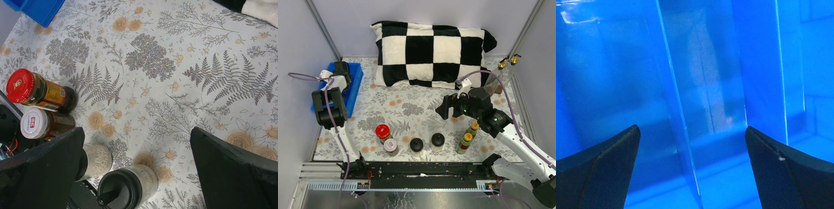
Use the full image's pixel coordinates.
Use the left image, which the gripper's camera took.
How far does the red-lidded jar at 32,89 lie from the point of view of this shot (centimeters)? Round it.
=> 34
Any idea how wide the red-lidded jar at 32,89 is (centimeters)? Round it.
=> 6
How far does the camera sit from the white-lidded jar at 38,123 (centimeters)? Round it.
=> 36
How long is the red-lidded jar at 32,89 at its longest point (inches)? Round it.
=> 6
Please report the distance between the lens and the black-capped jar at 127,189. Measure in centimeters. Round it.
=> 26
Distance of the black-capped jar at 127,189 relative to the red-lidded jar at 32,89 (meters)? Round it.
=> 0.24
